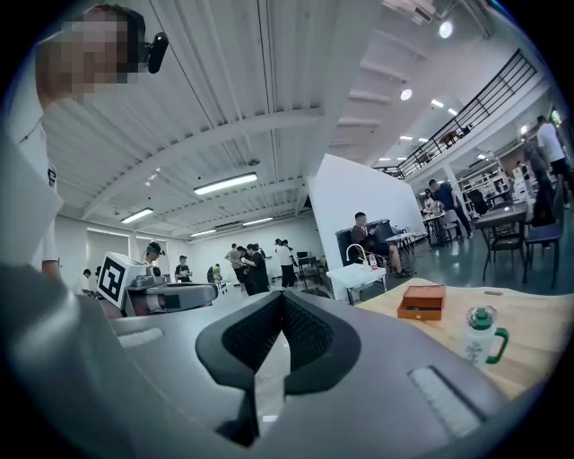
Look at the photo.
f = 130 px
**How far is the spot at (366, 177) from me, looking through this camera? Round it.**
142 inches or so.

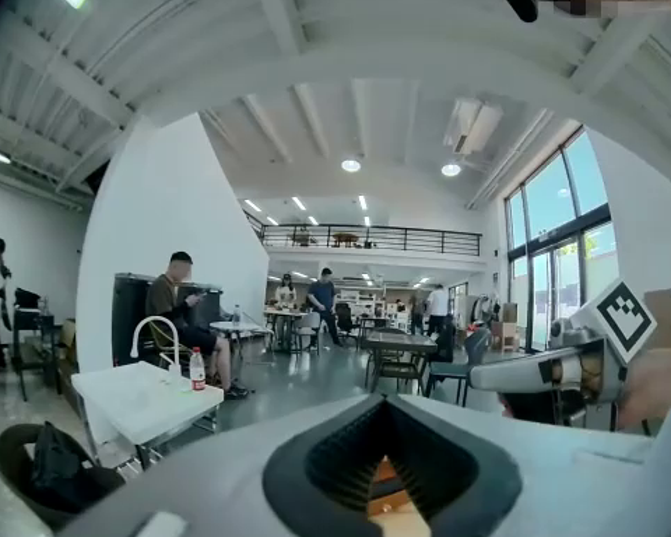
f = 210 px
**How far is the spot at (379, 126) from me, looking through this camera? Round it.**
220 inches or so.

